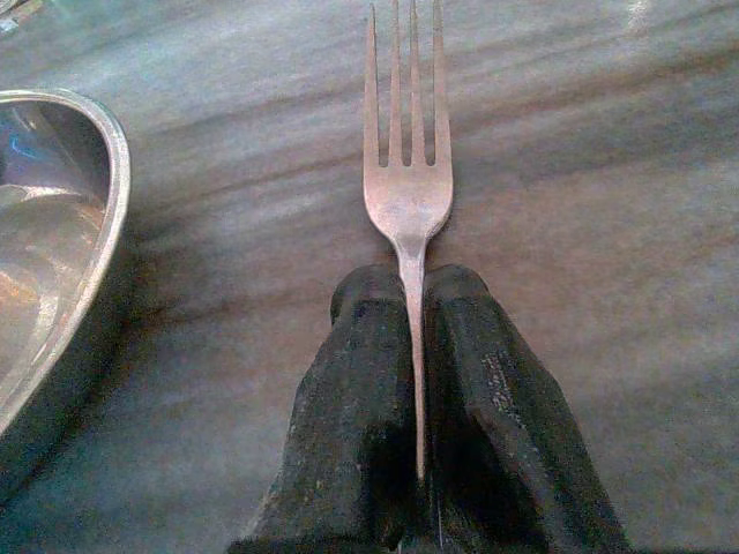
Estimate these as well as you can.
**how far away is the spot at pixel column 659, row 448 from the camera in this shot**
2.8 inches

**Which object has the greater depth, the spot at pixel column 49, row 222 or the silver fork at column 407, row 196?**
the spot at pixel column 49, row 222

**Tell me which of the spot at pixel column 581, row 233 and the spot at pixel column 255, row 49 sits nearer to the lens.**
the spot at pixel column 581, row 233

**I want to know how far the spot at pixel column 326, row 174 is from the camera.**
5.0 inches

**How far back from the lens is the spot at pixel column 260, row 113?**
6.0 inches

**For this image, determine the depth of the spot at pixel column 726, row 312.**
3.3 inches

